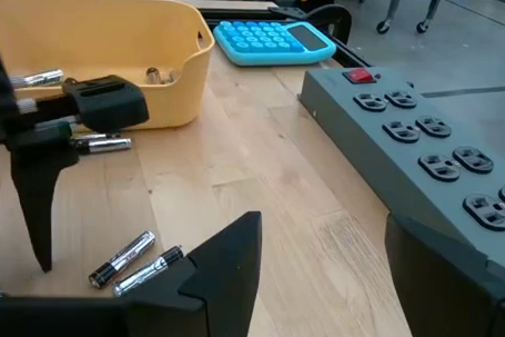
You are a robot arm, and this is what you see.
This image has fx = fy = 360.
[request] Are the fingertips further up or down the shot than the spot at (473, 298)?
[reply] Up
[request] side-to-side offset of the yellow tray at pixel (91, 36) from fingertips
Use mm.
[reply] Left 217 mm
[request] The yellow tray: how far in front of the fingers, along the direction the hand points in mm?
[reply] Roughly 292 mm
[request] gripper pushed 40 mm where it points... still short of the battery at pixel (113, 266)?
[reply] Yes
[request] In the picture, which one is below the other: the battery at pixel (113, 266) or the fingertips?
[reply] The battery at pixel (113, 266)
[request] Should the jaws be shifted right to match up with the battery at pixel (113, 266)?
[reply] No
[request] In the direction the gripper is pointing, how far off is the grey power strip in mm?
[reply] Roughly 150 mm
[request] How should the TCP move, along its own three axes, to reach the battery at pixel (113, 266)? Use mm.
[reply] Left 115 mm; down 76 mm; forward 79 mm
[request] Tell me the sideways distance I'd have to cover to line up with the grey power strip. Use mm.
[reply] Right 102 mm
